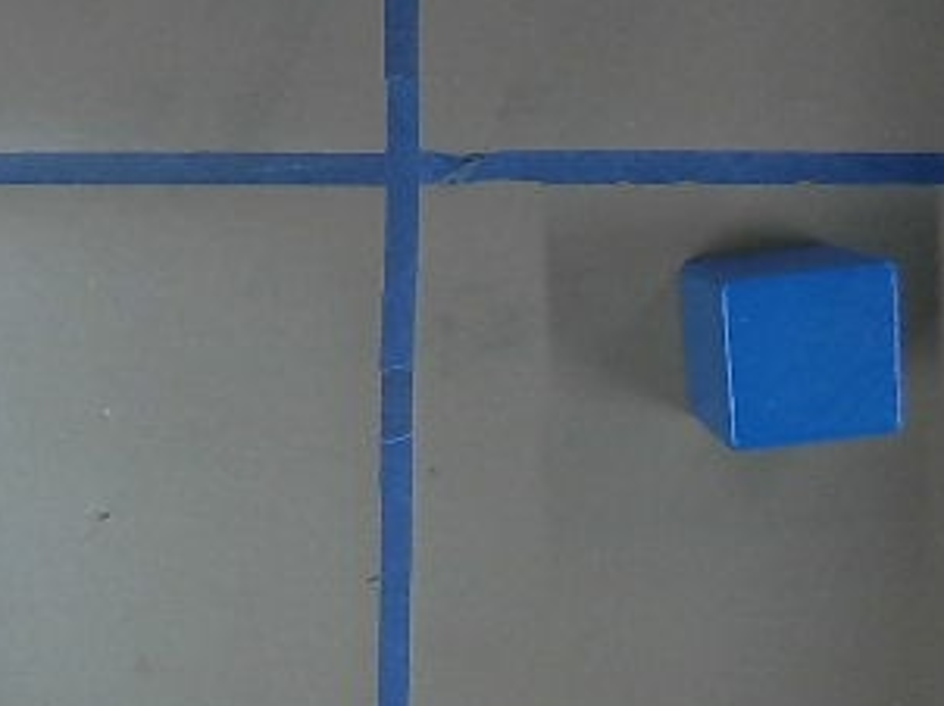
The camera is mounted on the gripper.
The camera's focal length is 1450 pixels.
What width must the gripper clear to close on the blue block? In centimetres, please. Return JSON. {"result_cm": 6.2}
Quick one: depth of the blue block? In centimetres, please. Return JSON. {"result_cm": 40.5}
